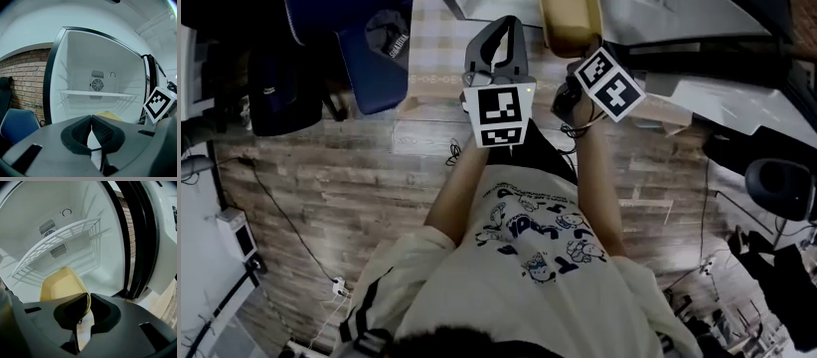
Question: Tell me the distance from the viewpoint to the spot at (136,116). A rough figure will do.
Answer: 20 centimeters

Question: Guess how far the spot at (105,107) is from the lens. A rough figure will do.
Answer: 37 centimeters

Question: Need depth of the spot at (100,110) from the camera. A rough figure will do.
Answer: 36 centimeters

Question: Determine whether the spot at (106,60) is positioned farther from the camera than the spot at (99,104). True or false?
Answer: false

Question: Find the real distance, not the image one, between the spot at (105,107) and the spot at (99,104). A rough figure will do.
Answer: 6 centimeters

Question: Compare the spot at (104,125) with the spot at (47,115): which one is closer to the camera?
Answer: the spot at (104,125)

